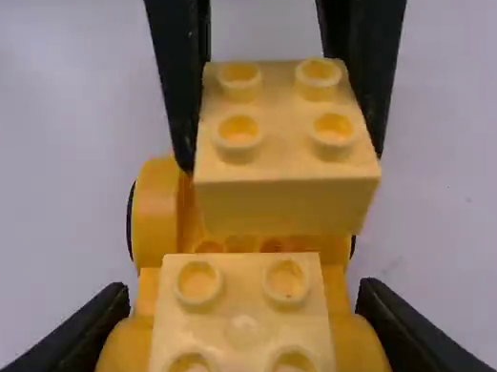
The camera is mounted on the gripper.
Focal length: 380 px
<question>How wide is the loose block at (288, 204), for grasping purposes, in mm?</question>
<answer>32 mm</answer>
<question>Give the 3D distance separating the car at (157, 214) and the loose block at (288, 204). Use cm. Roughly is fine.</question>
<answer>4 cm</answer>
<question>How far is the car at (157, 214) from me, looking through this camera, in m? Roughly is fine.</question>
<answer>0.09 m</answer>
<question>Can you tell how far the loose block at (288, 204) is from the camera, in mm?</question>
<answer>70 mm</answer>
